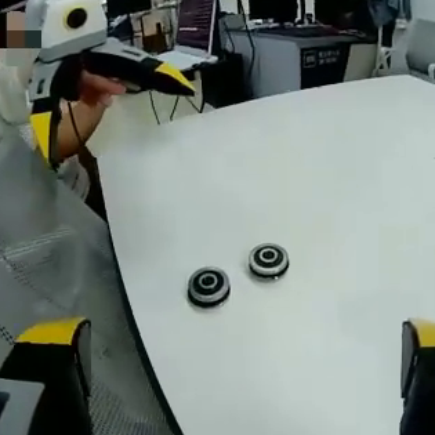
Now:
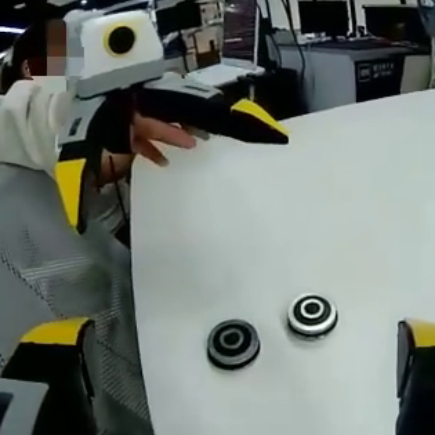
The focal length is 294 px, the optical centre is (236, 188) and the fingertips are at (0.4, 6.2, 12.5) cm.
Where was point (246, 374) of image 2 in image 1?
[221, 310]
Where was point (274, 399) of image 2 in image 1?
[245, 327]
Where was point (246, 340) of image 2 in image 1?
[219, 282]
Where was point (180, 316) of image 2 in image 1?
[160, 265]
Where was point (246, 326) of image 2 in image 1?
[218, 271]
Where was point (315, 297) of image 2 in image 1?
[270, 247]
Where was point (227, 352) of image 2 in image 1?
[204, 292]
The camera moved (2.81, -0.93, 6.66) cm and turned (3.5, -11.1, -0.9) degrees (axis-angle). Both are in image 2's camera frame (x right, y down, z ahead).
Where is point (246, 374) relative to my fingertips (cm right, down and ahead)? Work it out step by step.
Match in image 1: (221, 310)
Lens distortion: too large to triangulate
Estimated depth ≈ 20.0 cm
Right of the camera ≈ 0.8 cm
Down from the camera ≈ 14.8 cm
From the fingertips = (right, down, depth) - fingertips = (0.8, 14.8, 20.0) - (0.4, 6.2, 12.5) = (0.4, 8.6, 7.5) cm
Would the fingertips close on that exact spot? no
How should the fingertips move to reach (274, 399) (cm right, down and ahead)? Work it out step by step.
Match in image 1: (245, 327)
Lens distortion: too large to triangulate
Estimated depth ≈ 17.7 cm
Right of the camera ≈ 2.8 cm
Down from the camera ≈ 15.8 cm
From the fingertips = (right, down, depth) - fingertips = (2.8, 15.8, 17.7) - (0.4, 6.2, 12.5) = (2.4, 9.6, 5.2) cm
Would the fingertips close on that exact spot? no
